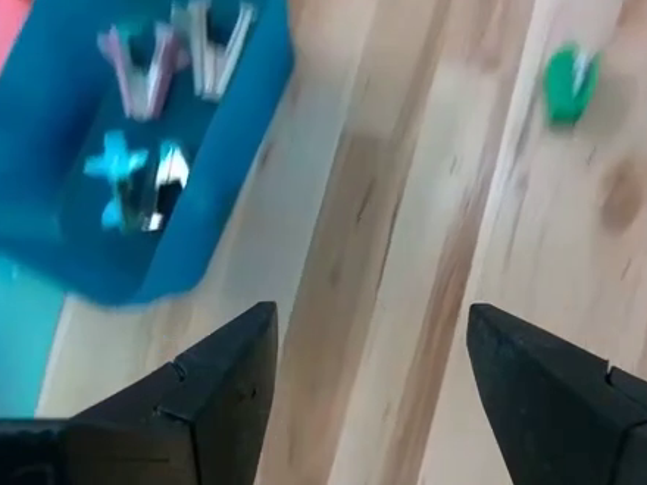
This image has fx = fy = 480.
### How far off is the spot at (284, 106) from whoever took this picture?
~28.8 cm.

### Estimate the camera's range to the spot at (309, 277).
~26.9 cm.

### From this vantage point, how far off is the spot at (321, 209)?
~27.3 cm.

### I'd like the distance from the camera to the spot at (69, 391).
~28.7 cm.

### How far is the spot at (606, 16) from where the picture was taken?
~25.9 cm.

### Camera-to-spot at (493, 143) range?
~26.0 cm.

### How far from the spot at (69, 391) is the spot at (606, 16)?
~37.7 cm.

